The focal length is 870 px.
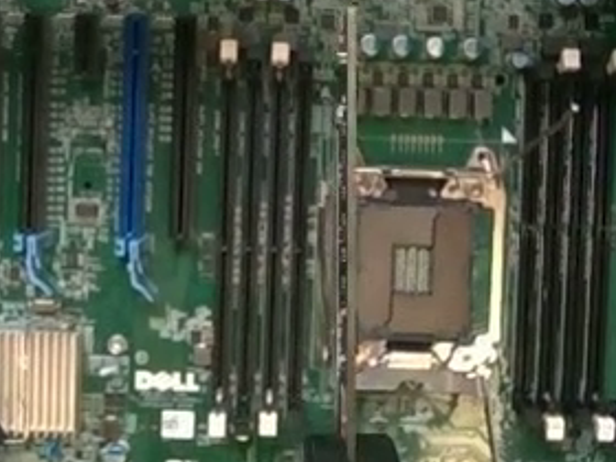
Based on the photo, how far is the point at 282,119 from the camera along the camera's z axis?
1.167 feet

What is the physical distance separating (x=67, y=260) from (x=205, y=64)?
10.0cm

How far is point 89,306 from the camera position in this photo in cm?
36.3

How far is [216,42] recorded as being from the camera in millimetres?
353

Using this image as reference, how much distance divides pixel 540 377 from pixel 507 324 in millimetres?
25

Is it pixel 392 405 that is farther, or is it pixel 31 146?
pixel 392 405

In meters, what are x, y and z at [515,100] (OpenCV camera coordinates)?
(0.086, -0.055, 0.359)

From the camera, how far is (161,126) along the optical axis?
356 mm

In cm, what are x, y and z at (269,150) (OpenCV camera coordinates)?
(-1.6, -3.4, 35.7)

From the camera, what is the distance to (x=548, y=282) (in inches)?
14.43

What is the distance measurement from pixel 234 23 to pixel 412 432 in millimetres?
187

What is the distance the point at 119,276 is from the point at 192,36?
10.4 cm

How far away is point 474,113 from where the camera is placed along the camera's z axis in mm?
355

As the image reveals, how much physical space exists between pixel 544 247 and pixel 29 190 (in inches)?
8.40

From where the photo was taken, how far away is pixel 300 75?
1.156 ft

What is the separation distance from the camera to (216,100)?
0.355 metres

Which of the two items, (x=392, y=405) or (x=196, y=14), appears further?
(x=392, y=405)

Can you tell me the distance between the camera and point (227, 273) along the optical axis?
0.362 metres

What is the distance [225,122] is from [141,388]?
11.6cm

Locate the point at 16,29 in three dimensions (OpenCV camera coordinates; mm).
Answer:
(-121, -83, 348)

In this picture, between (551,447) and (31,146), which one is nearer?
(31,146)
